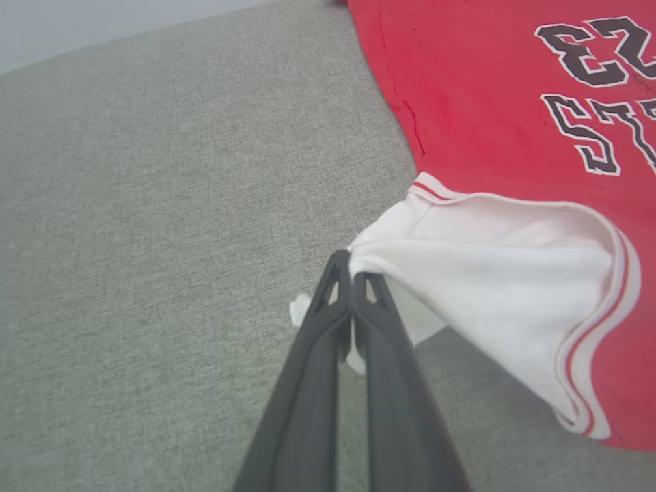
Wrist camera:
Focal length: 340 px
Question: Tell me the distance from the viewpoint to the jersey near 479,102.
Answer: That's 21.2 centimetres.

